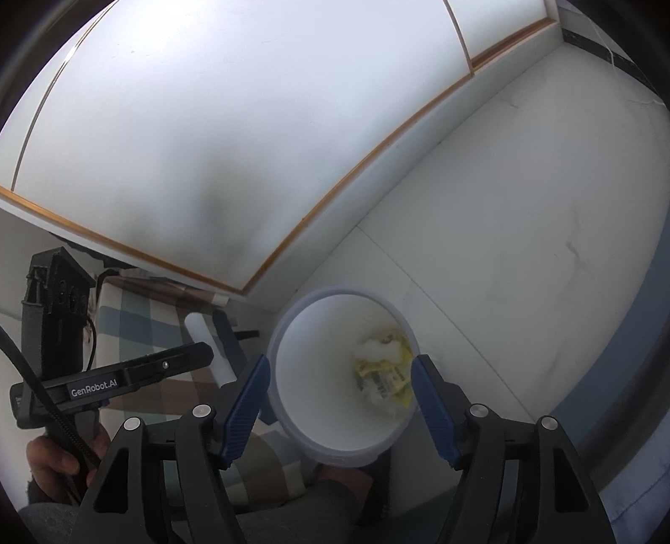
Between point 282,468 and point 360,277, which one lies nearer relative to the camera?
point 282,468

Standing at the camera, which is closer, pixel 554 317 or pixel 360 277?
pixel 554 317

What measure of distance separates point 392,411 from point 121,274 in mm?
567

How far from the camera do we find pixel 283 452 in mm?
290

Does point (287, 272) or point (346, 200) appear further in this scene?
point (287, 272)

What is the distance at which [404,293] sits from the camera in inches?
19.64

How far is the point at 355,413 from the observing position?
38.3 centimetres

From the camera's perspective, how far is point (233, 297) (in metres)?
0.55

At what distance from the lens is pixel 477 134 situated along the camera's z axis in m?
0.51

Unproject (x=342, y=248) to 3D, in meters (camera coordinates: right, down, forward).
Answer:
(0.018, -0.056, 0.614)

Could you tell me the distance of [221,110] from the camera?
0.981 feet

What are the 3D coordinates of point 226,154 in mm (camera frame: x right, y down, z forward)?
(-169, -185, 351)

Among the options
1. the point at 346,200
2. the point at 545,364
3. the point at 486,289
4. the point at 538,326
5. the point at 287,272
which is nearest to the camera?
the point at 545,364

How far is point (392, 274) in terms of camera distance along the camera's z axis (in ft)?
1.72

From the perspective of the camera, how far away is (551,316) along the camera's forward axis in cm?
32.6

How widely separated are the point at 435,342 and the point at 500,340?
0.12 metres

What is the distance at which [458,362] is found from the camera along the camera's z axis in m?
0.40

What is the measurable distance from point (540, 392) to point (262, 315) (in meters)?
0.65

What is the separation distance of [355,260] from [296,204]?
186mm

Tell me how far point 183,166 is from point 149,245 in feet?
0.49

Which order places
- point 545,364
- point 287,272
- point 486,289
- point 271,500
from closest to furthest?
point 271,500 < point 545,364 < point 486,289 < point 287,272

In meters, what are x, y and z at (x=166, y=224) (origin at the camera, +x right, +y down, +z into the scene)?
(-0.281, -0.084, 0.364)

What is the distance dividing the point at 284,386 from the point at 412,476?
297 millimetres
